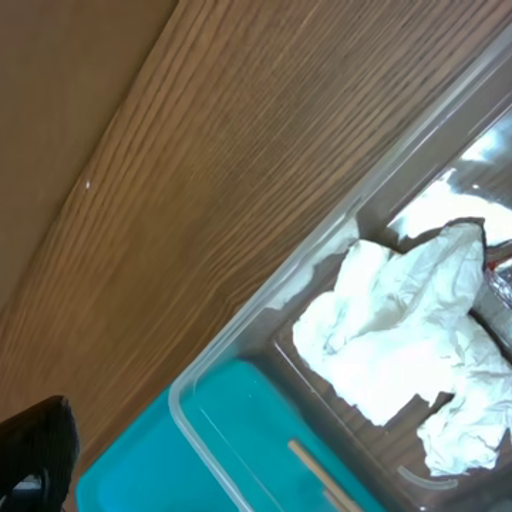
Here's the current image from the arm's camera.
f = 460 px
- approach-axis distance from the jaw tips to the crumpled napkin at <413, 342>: 14 centimeters
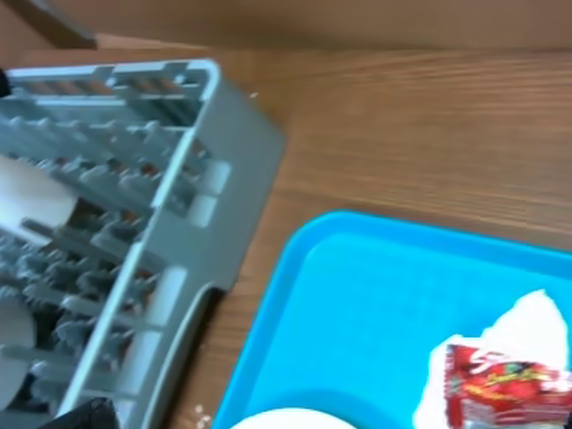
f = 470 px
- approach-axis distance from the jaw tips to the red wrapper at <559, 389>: 14 centimeters
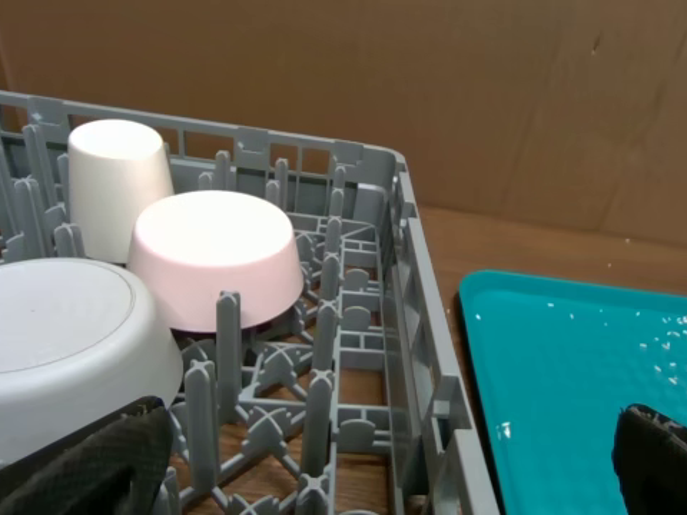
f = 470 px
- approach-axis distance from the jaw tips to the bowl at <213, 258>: 17 centimeters
